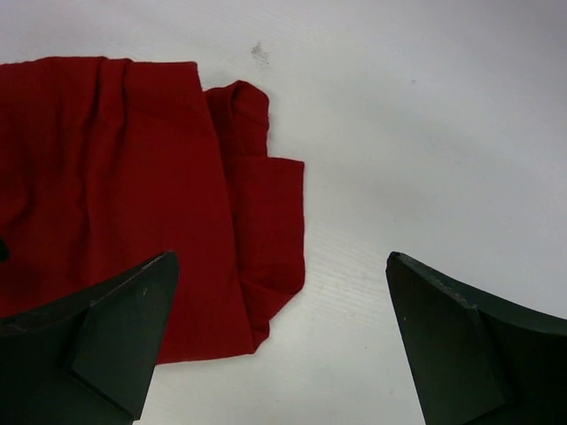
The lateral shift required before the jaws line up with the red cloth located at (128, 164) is 10 centimeters to the left.
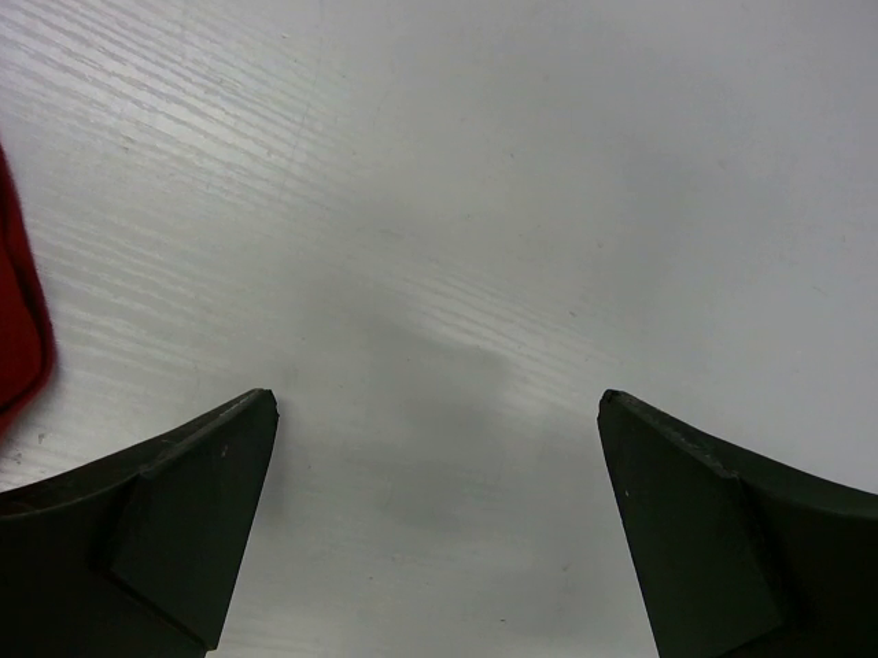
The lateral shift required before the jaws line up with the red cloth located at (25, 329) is 11 centimeters to the left.
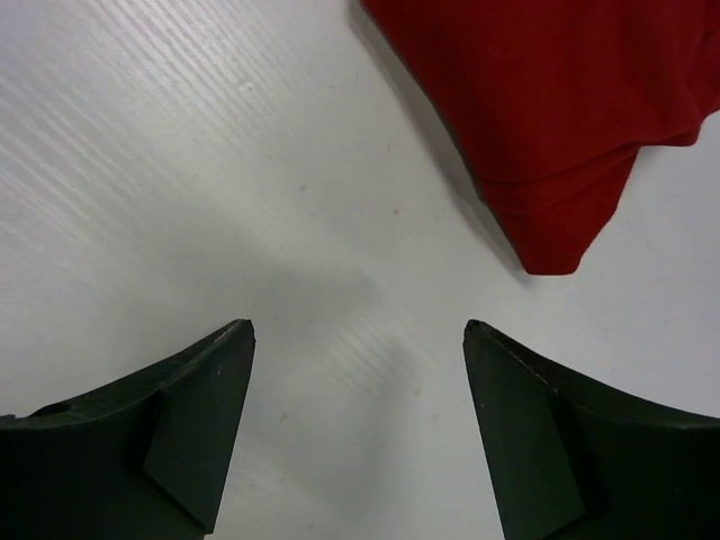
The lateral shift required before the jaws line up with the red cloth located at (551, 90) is 7 centimeters to the right.
